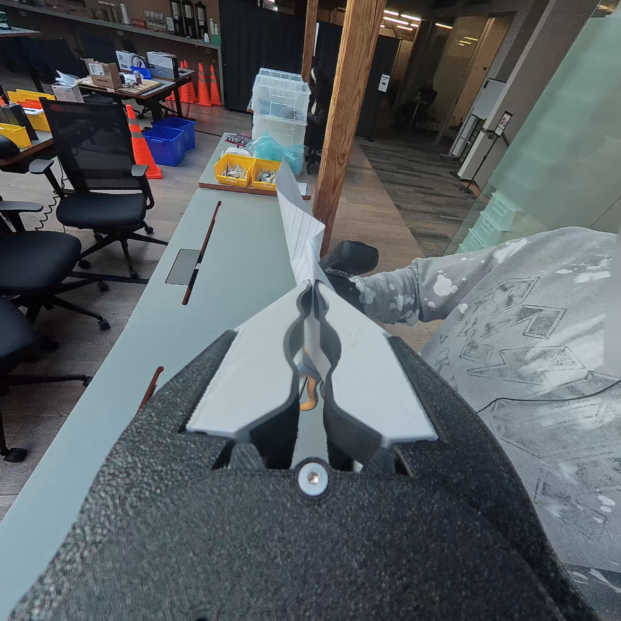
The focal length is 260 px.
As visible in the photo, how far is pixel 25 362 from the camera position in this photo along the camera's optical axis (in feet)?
4.889

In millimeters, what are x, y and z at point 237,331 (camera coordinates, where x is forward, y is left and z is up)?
(97, 27, -8)

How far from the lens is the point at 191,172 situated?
3.567 metres

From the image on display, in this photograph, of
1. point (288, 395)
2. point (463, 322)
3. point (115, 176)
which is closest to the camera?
point (288, 395)

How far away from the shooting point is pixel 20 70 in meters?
4.209

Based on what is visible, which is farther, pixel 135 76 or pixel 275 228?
pixel 135 76

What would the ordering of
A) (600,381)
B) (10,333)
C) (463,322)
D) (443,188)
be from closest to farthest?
(600,381), (463,322), (10,333), (443,188)

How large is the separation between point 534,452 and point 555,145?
234.1 cm

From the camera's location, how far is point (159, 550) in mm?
43

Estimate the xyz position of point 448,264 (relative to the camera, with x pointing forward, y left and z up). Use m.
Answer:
(0.491, -0.260, 0.087)

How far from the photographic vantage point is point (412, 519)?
4.6 centimetres

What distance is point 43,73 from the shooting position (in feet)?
12.879

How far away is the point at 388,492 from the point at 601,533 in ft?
1.206

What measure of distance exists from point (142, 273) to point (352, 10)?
2160 mm

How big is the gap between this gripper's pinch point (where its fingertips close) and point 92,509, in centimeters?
12.3

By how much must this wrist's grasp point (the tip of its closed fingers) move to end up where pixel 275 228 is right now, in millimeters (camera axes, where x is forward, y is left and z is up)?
(1370, 207, 467)

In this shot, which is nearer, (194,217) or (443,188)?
(194,217)

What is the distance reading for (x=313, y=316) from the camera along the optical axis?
151mm

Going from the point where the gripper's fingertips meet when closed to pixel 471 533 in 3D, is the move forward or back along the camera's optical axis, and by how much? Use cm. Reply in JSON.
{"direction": "back", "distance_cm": 10.8}

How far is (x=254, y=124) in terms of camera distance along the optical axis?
69.79 inches

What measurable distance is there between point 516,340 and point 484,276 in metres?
0.125

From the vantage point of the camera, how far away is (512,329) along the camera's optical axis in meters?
0.366

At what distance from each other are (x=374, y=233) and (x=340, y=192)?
123.8 cm

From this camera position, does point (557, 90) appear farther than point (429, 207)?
No

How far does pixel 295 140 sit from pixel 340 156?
337mm

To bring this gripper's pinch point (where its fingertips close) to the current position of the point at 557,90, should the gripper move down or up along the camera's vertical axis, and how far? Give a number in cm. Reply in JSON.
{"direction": "up", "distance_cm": 142.3}

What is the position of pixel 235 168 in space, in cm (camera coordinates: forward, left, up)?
(186.2, 53.3, 101.2)
